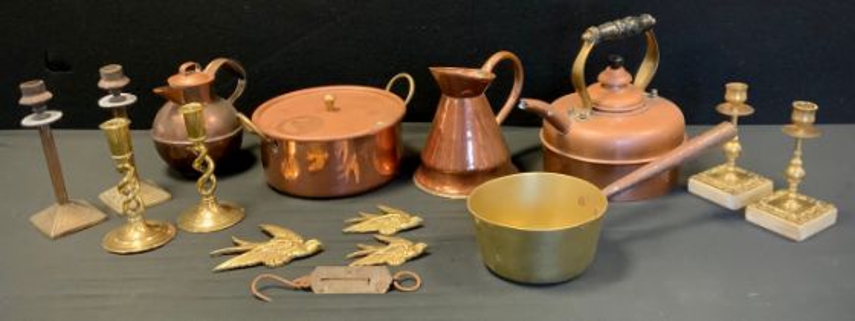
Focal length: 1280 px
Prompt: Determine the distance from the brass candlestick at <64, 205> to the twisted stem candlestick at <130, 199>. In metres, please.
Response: 0.16 m

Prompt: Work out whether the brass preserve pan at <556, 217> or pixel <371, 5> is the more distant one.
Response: pixel <371, 5>

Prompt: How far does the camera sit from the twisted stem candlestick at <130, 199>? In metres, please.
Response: 1.87 m

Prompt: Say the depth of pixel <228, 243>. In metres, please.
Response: 1.89 m

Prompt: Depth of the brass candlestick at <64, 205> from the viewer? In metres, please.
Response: 1.97 m

